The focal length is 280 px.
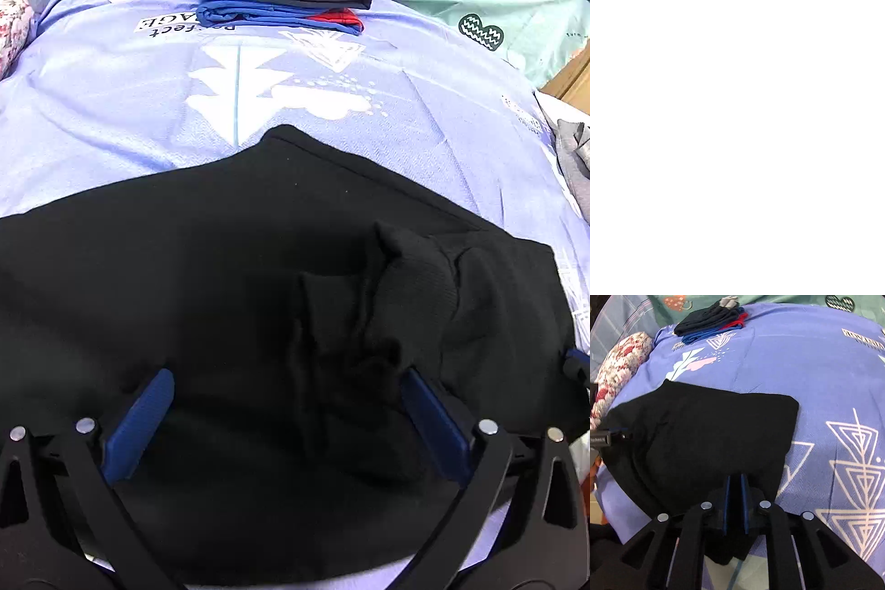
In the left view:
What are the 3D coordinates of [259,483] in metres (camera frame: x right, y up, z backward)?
(-0.015, -0.086, -0.105)

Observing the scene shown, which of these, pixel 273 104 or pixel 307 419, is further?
pixel 273 104

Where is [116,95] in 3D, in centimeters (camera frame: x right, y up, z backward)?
(-15.4, 17.4, -15.9)

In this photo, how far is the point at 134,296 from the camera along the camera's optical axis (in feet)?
0.361

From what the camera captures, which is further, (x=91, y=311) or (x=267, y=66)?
(x=267, y=66)

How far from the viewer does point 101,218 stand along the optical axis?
0.112 metres

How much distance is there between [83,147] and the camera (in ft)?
0.469

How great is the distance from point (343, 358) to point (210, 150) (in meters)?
0.152

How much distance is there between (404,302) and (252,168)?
3.99 inches

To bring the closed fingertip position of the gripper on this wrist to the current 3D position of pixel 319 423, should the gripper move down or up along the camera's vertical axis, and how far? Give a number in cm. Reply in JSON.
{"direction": "down", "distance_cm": 2.6}

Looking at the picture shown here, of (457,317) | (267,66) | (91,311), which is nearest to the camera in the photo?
(91,311)

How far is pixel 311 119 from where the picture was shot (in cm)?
18.8

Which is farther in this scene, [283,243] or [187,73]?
[187,73]

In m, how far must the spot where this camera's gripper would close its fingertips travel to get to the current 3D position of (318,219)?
0.072

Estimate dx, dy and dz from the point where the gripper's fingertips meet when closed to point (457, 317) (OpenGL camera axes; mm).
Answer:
(95, 19, -5)

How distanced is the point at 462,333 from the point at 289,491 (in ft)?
0.395

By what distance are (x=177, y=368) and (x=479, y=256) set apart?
0.600 ft

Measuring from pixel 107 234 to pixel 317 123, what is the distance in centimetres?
16.9

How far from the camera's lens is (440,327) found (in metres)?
0.124

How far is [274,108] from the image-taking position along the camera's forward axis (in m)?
0.184

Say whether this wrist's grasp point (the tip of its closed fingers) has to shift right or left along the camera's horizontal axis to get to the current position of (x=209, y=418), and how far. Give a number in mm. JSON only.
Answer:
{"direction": "left", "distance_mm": 32}

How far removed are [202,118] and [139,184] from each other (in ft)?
0.289

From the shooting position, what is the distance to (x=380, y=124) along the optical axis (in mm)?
203

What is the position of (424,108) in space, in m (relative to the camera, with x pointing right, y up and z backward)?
(0.142, 0.198, -0.228)

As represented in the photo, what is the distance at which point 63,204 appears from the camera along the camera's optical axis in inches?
4.15

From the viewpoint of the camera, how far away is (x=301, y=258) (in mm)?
132

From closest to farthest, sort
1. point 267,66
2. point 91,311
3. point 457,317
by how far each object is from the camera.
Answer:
point 91,311, point 457,317, point 267,66
